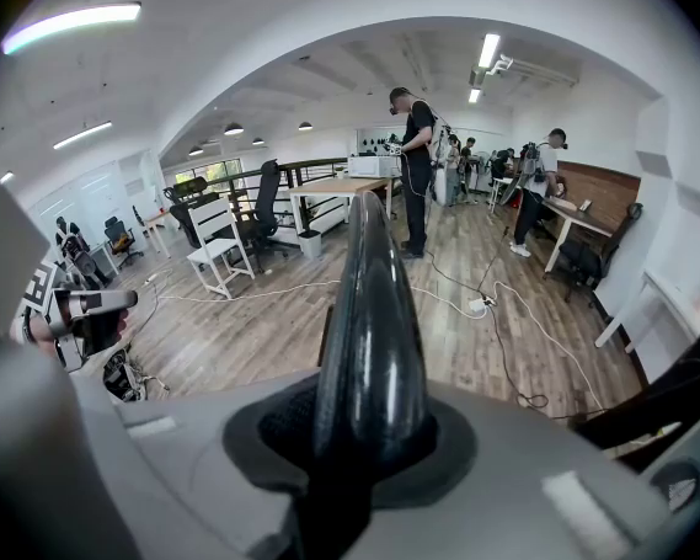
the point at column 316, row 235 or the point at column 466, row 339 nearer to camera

the point at column 466, row 339

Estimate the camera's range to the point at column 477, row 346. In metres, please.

approximately 1.05 m

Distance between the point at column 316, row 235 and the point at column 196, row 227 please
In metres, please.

approximately 1.19 m

